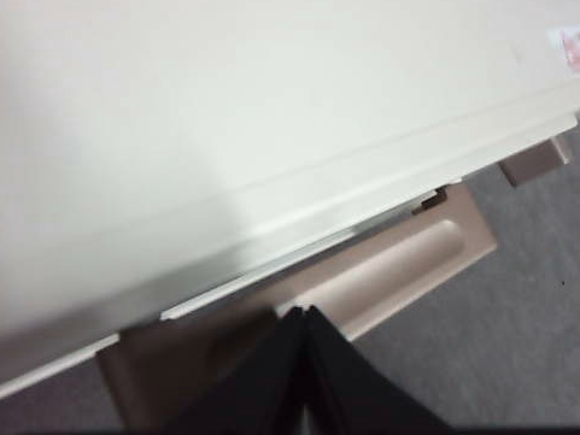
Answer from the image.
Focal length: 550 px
How far does the surface at (296,70) lie from the point of view of this shot in centimetres? Digits only.
Answer: 14.6
Range to the handle at pixel (391,274) in centimetres? Digits only.
Answer: 15.8
Which is at less depth: the surface at (86,184) or the surface at (206,4)?
Answer: surface at (86,184)
Estimate how far from the lens the surface at (540,52) is. In centimetres, please. Digits only.
Answer: 20.4
Looking at this photo, what's the depth of the surface at (393,99) in centimetres? Digits only.
Answer: 16.0
80 cm — is the surface at (517,223) closer than that to the camera? Answer yes or no.
Answer: yes
how far away is the handle at pixel (391,274) from the surface at (517,223)
In centimetres, please. Digits only.
Answer: 39.7
